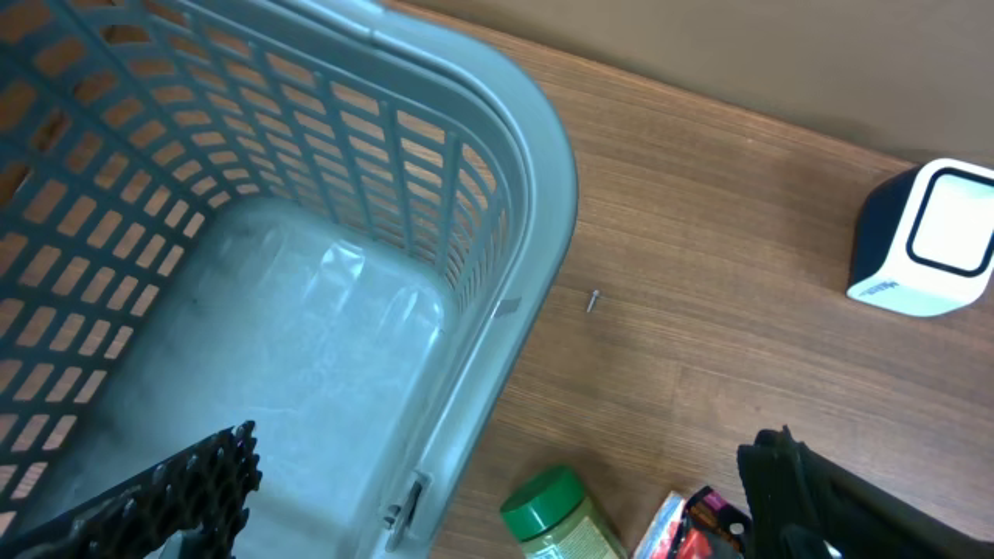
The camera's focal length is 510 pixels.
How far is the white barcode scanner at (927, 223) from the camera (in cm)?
46.2
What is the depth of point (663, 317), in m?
0.468
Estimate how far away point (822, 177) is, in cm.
51.2
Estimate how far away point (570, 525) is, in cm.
36.0
